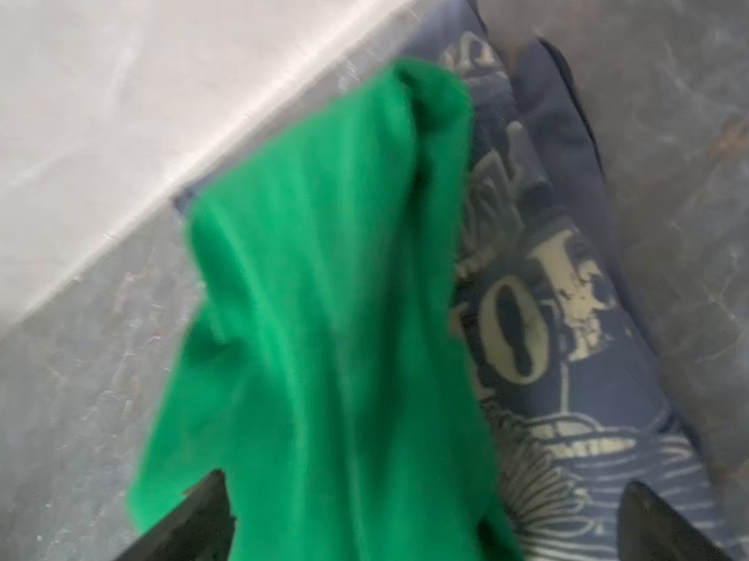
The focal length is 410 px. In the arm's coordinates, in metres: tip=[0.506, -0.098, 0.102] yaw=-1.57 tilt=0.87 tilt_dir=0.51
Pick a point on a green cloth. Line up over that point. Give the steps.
Green cloth: at (319, 398)
Going straight down, the gripper lands at: (468, 476)
Error right in the picture ≈ -0.038 m
Error up in the picture ≈ 0.021 m
Picture right, in the arm's axes = (cos(yaw), sin(yaw)) = (cos(-1.57), sin(-1.57)) = (0.001, -1.000)
Picture up, in the arm's axes = (-sin(yaw), cos(yaw)) = (1.000, 0.001)
Move = error right × picture right + error up × picture up = -0.038 × (0.001, -1.000) + 0.021 × (1.000, 0.001) = (0.021, 0.038) m
New position = tip + move = (0.506, -0.098) + (0.021, 0.038) = (0.527, -0.060) m
Length of the move = √(0.021² + 0.038²) = 0.043 m
Lined up before moving (within 0.02 m)? 0.043 ≥ 0.02, so no
